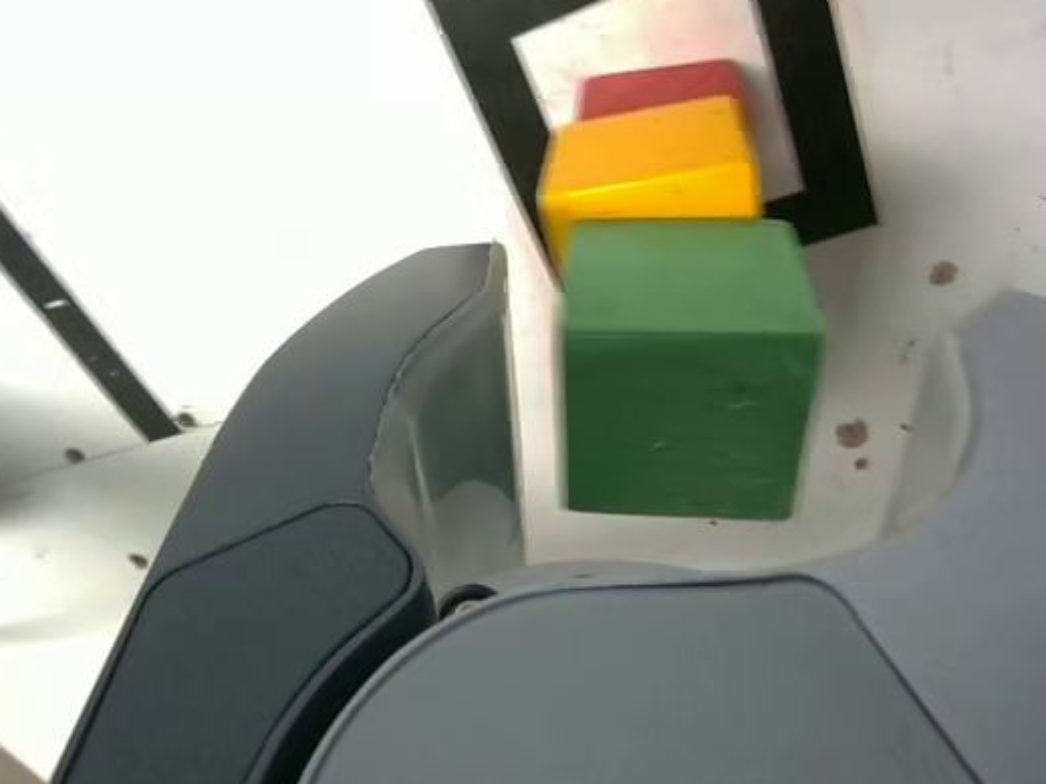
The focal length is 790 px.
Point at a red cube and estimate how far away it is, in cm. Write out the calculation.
Position in the image: (656, 89)
Endpoints: (582, 88), (743, 93)
Size in pixels = sqrt((743 - 582)**2 + (93 - 88)**2) = 161 px
Real size ~ 4.2 cm
Depth = focal length * real size / size in pixels = 790 * 4.2 / 161 = 20.6 cm
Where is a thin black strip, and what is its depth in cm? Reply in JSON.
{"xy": [21, 275], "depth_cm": 28.7}
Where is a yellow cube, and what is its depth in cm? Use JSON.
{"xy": [647, 166], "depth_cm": 15.2}
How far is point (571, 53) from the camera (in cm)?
21.5
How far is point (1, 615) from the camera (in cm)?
41.9
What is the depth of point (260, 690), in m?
0.060
